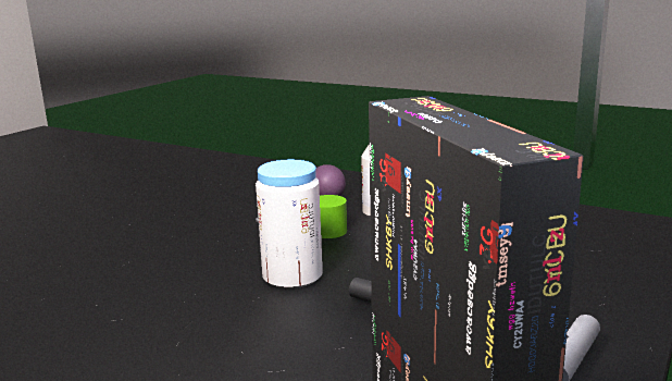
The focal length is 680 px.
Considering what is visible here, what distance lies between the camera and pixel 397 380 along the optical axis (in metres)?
0.571

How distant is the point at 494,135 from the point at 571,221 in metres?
0.075

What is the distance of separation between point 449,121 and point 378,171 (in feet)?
0.304

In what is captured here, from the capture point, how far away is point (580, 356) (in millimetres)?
663

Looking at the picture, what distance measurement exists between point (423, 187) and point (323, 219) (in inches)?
21.46

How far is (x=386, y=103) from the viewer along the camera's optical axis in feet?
1.765

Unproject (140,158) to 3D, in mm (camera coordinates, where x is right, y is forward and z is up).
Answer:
(-422, 1475, 70)

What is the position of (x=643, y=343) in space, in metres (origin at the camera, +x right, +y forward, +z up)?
(0.329, 0.715, -0.164)

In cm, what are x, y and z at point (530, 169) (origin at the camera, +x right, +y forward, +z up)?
(10.9, 37.6, 1.2)

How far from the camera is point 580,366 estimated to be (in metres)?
0.679

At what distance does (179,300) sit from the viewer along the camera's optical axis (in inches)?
33.17

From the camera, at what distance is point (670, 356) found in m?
0.693

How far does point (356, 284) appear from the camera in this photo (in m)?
0.819

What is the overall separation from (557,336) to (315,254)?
0.470 meters

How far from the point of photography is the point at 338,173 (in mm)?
1150

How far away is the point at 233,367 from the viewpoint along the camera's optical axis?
700 millimetres
